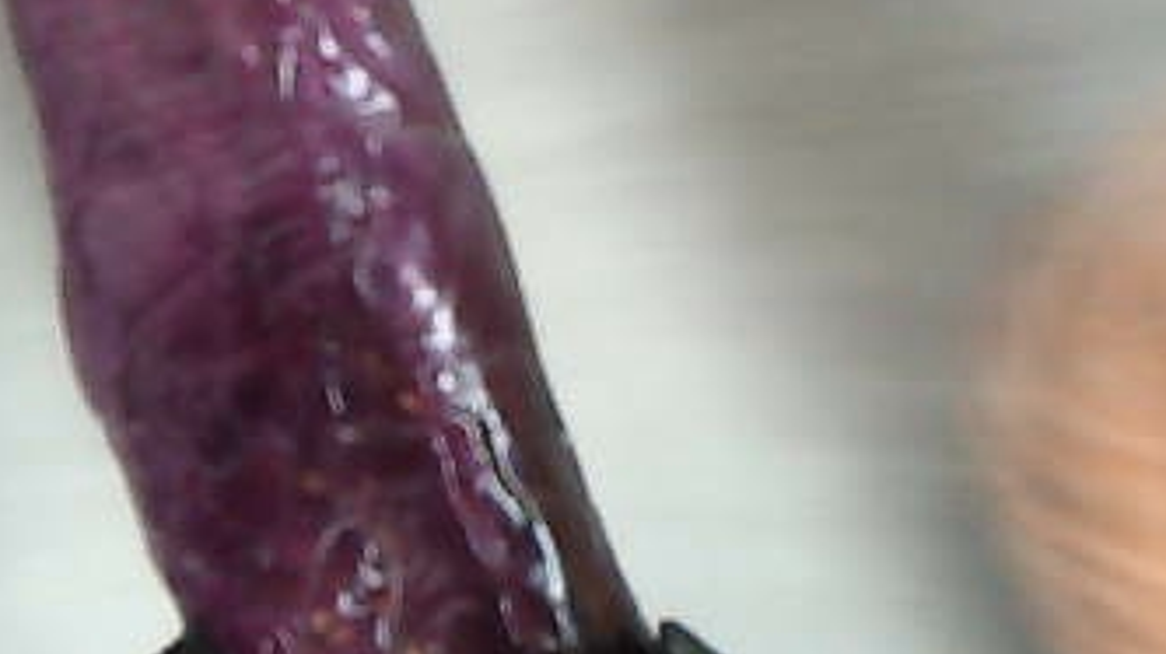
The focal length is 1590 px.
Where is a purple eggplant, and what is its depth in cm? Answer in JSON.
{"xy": [344, 498], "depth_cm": 11.7}
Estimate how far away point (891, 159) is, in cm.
30.4
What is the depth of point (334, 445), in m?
0.12
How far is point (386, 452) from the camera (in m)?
0.12
